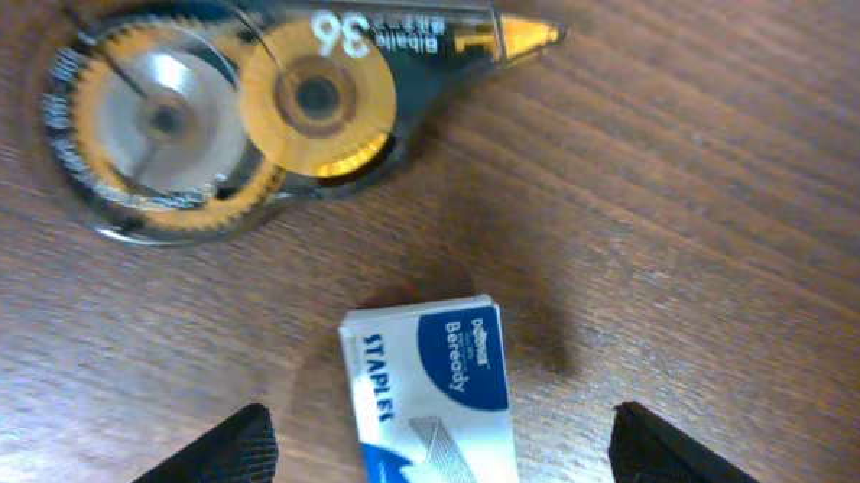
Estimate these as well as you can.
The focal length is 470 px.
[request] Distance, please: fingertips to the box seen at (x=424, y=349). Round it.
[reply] 2 centimetres
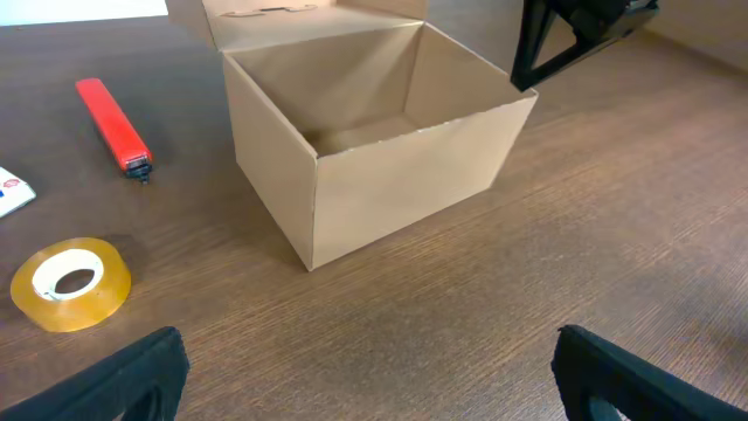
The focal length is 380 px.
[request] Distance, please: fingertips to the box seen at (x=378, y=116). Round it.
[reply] 32 centimetres
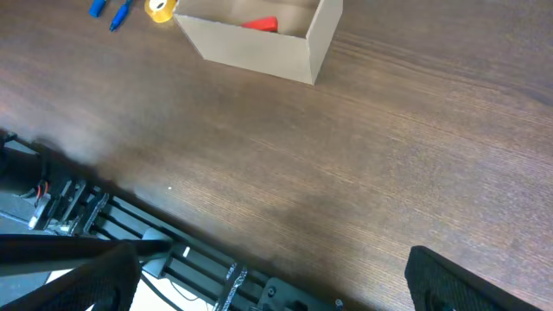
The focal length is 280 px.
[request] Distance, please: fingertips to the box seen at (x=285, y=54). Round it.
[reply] 32 centimetres
